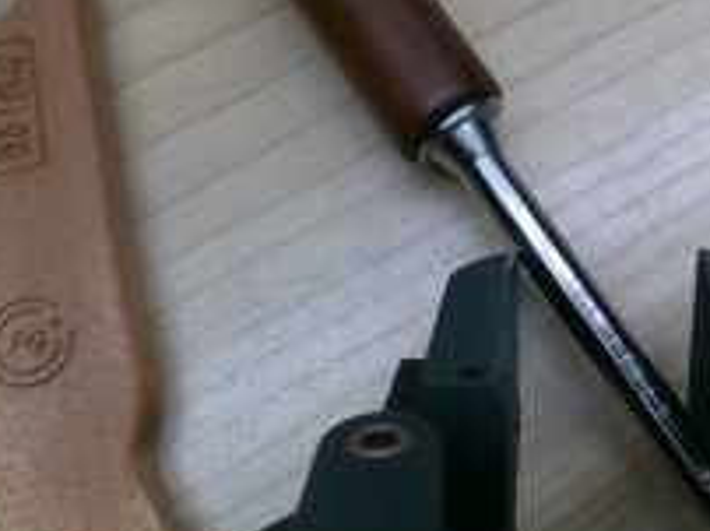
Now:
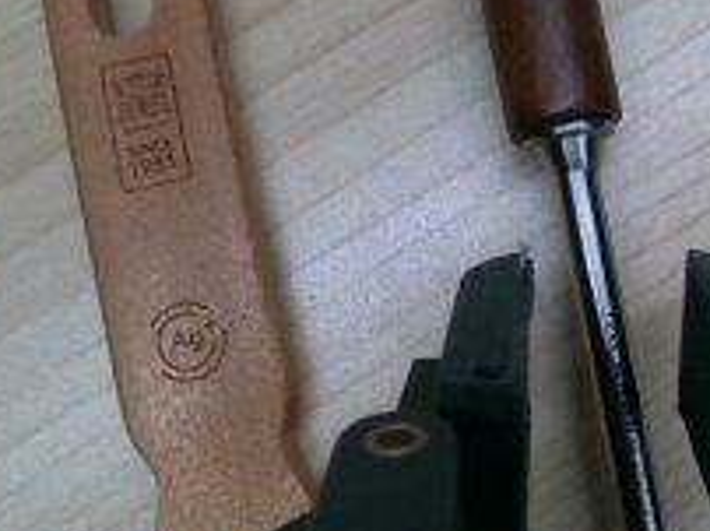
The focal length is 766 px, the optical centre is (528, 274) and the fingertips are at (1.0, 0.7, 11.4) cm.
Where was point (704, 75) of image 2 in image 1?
[595, 85]
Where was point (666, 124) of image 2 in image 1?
[554, 133]
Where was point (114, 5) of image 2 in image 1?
out of view
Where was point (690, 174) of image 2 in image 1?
[582, 182]
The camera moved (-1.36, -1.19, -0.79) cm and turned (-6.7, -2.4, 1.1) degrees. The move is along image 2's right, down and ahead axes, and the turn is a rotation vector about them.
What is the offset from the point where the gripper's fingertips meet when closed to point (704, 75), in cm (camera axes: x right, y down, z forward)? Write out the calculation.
Match in image 1: (595, 85)
Lens distortion: small
With the camera's turn undone = (595, 85) rotated by (6.7, 2.4, -1.1) degrees = (626, -16)
Disparity in y = -16 - 75 = -91 px
Pixels from centre = -16 - 274 = -290 px
Depth = (focal length * move down - pixels from centre * move ahead) / disparity = (766 * (-1.19) - (-290) * (-0.79)) / (-91) = (-911.54 - 229.1) / (-91) = -1140.64 / (-91) = 12.5 cm
Right of the camera = (x - centre x) * depth / focal length = (704 - 528) * 12.5 / 766 = 2.9 cm
Down from the camera = (y - centre y) * depth / focal length = (75 - 274) * 12.5 / 766 = -3.2 cm
From the fingertips = (right, down, depth) - fingertips = (2.9, -3.2, 12.5) - (1.0, 0.7, 11.4) = (1.9, -3.9, 1.1) cm
Between the fingers? no
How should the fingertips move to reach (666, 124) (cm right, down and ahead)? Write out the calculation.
Match in image 1: (554, 133)
Lens distortion: small
With the camera's turn undone = (554, 133) rotated by (6.7, 2.4, -1.1) degrees = (584, 37)
Disparity in y = 37 - 124 = -87 px
Pixels from centre = 37 - 274 = -237 px
Depth = (focal length * move down - pixels from centre * move ahead) / disparity = (766 * (-1.19) - (-237) * (-0.79)) / (-87) = (-911.54 - 187.23) / (-87) = -1098.77 / (-87) = 12.6 cm
Right of the camera = (x - centre x) * depth / focal length = (666 - 528) * 12.6 / 766 = 2.3 cm
Down from the camera = (y - centre y) * depth / focal length = (124 - 274) * 12.6 / 766 = -2.5 cm
From the fingertips = (right, down, depth) - fingertips = (2.3, -2.5, 12.6) - (1.0, 0.7, 11.4) = (1.3, -3.2, 1.2) cm
Between the fingers? no
